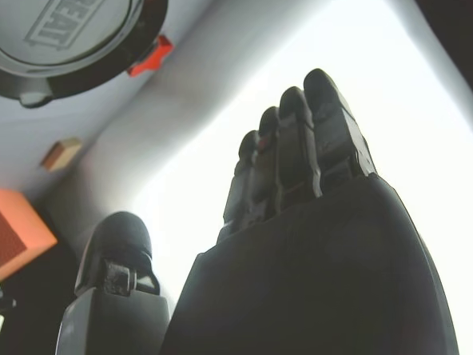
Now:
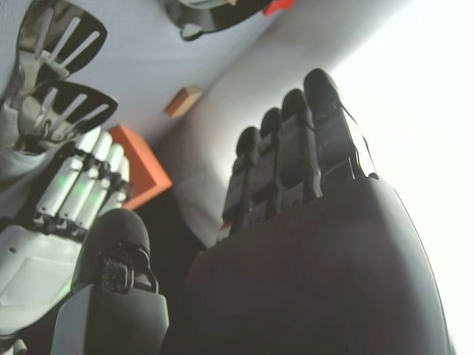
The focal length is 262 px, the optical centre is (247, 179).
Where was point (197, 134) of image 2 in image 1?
[89, 184]
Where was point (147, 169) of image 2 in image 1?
[14, 230]
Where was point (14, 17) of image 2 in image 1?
out of view
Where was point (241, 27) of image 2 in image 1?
[110, 85]
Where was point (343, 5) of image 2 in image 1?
[209, 66]
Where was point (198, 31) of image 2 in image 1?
[44, 98]
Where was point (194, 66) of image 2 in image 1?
[63, 122]
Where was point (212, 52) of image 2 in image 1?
[83, 108]
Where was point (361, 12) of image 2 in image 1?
[225, 73]
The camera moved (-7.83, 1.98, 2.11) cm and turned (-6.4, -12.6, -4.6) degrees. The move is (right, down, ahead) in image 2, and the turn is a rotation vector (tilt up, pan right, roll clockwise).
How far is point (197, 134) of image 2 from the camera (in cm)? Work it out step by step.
Same point in image 1: (89, 184)
Lens distortion: small
Without the rotation = (89, 184) rotated by (6.4, 12.6, 4.6) degrees = (160, 146)
Disparity in x = 160 − 197 = -37 px
Pixels from centre = 160 − 247 = -87 px
Depth = (focal length × move right − pixels from centre × move ahead) ÷ disparity = (262 × (-7.83) − (-87) × 2.11) ÷ (-37) = (-2051.46 − (-183.57)) ÷ (-37) = -1867.89 ÷ (-37) = 50.5 cm
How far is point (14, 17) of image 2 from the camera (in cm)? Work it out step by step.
Same point in image 1: out of view, so can't triangulate
Estimated depth ≈ 15.0 cm
